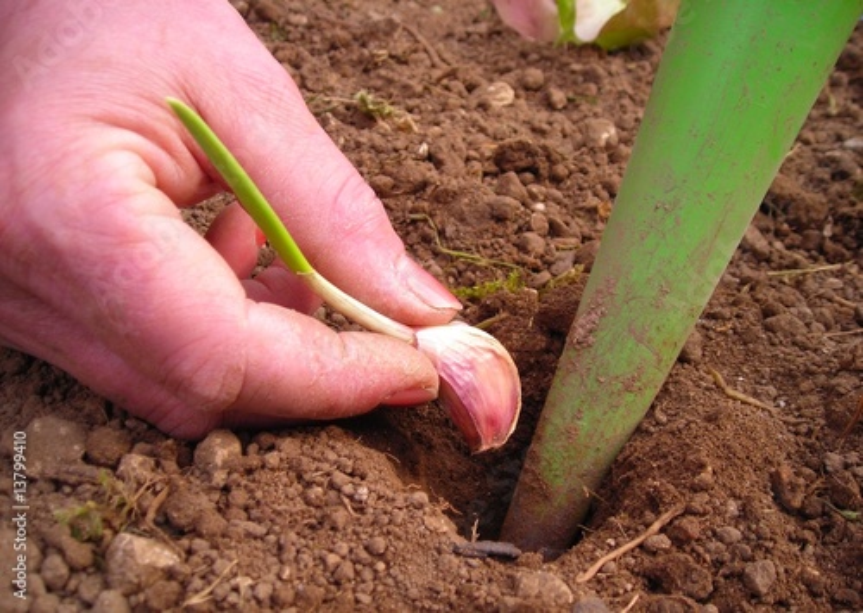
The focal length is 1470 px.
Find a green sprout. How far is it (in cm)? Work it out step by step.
Position in the image: (280, 230)
Endpoints: (168, 99), (411, 344)
Span in pixels = sqrt((411 - 168)^2 + (344 - 99)^2) = 345 px
Real span ≈ 6.4 cm
Depth = focal length * real span / span in pixels = 1470 * 6.4 / 345 = 27.3 cm
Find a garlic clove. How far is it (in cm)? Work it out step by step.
Position in the image: (475, 382)
Endpoints: (446, 325), (504, 441)
Span in pixels = sqrt((504 - 446)^2 + (441 - 325)^2) = 130 px
Real span ≈ 2.7 cm
Depth = focal length * real span / span in pixels = 1470 * 2.7 / 130 = 30.5 cm
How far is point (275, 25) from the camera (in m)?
0.43
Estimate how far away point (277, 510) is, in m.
0.28
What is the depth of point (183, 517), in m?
0.28
